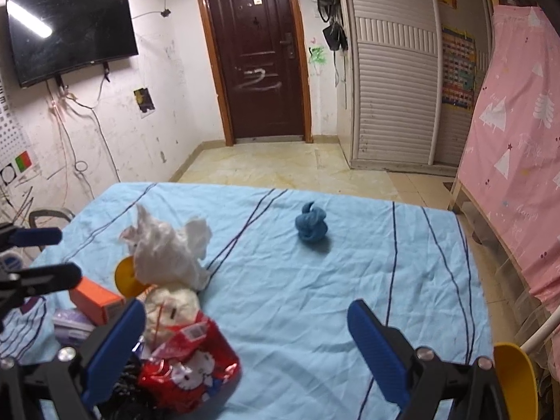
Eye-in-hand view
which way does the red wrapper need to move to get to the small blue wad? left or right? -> right
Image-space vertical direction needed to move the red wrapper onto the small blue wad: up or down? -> up
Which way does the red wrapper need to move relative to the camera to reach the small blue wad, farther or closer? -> farther
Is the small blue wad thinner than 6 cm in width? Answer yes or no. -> Yes.
